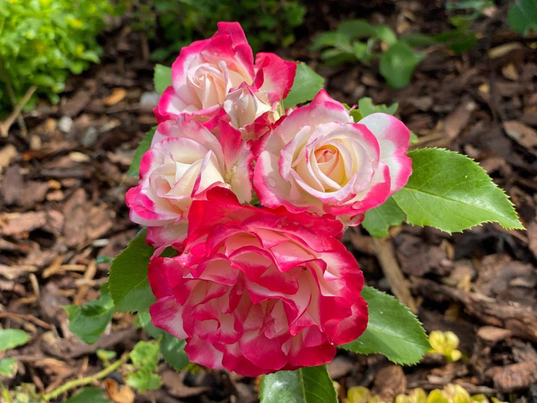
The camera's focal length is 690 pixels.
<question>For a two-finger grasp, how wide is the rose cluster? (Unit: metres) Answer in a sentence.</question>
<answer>The rose cluster is approximately 0.132 metres in width.</answer>
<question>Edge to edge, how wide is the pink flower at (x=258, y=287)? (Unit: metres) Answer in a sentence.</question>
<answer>The width across the pink flower at (x=258, y=287) works out to 0.081 metres.</answer>
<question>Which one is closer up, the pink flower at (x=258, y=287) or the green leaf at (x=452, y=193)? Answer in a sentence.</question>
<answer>Depth-wise, of the pink flower at (x=258, y=287) and the green leaf at (x=452, y=193), the nearer is the pink flower.</answer>
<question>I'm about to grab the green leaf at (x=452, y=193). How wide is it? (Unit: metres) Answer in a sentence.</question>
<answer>To fit around the green leaf at (x=452, y=193), the fingers should spread 0.034 metres.</answer>
